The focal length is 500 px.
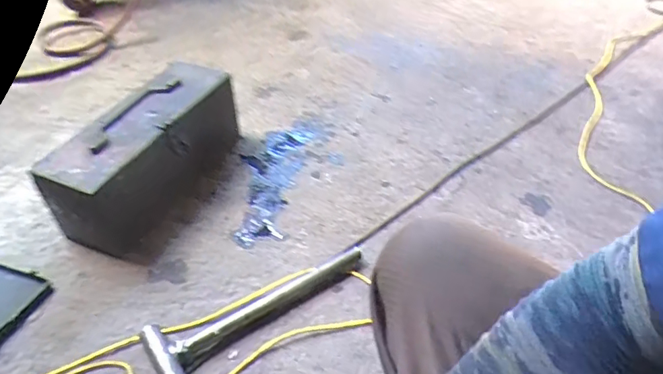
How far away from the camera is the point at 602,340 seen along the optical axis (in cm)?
28.9

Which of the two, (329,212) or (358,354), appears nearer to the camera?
(358,354)

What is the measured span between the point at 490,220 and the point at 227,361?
0.599 metres

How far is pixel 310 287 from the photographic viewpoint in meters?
0.908

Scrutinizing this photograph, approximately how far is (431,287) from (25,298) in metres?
0.793

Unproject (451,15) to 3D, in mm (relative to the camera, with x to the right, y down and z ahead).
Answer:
(358, -511, 1509)

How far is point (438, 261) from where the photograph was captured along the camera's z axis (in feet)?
1.384

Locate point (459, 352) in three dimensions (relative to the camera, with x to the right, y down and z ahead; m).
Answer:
(0.098, 0.127, 0.389)

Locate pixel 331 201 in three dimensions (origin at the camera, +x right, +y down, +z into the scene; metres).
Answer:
(-0.001, 0.032, 1.103)

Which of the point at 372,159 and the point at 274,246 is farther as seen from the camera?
the point at 372,159

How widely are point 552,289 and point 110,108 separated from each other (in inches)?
50.27

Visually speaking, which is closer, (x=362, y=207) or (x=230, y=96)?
(x=362, y=207)

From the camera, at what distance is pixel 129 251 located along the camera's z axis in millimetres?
953

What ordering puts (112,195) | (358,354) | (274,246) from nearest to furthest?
1. (358,354)
2. (112,195)
3. (274,246)

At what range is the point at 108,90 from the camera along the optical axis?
1452mm

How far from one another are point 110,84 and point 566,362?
1.474 meters

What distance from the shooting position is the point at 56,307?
903mm

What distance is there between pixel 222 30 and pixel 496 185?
1.069 meters

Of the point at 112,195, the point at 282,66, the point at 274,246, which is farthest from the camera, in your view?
the point at 282,66

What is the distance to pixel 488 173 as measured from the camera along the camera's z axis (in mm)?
1160

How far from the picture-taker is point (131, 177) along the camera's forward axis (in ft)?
3.091

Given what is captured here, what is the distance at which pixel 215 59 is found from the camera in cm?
167.3

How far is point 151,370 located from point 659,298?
0.737 meters
